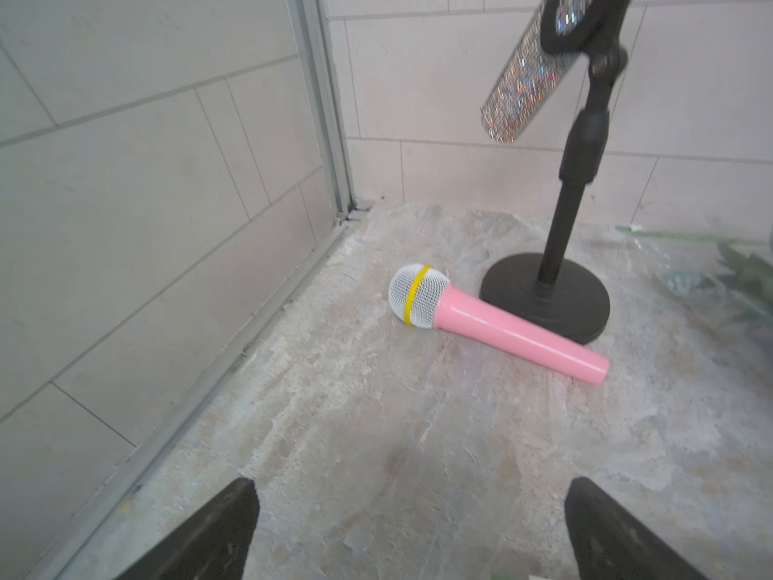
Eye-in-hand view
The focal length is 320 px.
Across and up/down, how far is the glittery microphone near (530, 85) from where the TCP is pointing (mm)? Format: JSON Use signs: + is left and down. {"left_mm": -82, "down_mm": -114}
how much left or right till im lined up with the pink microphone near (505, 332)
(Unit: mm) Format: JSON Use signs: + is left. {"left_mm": -70}
